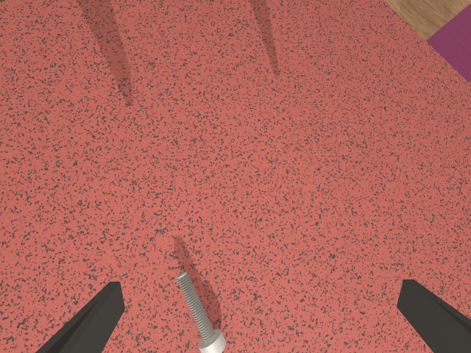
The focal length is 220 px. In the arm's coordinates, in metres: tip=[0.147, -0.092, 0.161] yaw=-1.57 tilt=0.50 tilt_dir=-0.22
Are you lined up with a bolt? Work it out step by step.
Bolt: at (209, 336)
Where the gripper would land: (238, 263)
Offset right in the picture: about -0.020 m
Offset up in the picture: about -0.039 m
Picture right, in the arm's axes = (cos(yaw), sin(yaw)) = (cos(-1.57), sin(-1.57)) = (0.001, -1.000)
Picture up, in the arm's axes = (-sin(yaw), cos(yaw)) = (1.000, 0.001)
Move = offset right * picture right + offset up * picture up = -0.020 * (0.001, -1.000) + (-0.039) * (1.000, 0.001) = (-0.039, 0.020) m
New position = tip + move = (0.147, -0.092) + (-0.039, 0.020) = (0.108, -0.072) m
Distance to move = sqrt((-0.039)^2 + 0.020^2) = 0.044 m
Lined up (within 0.02 m)? 0.044 >= 0.02, so no
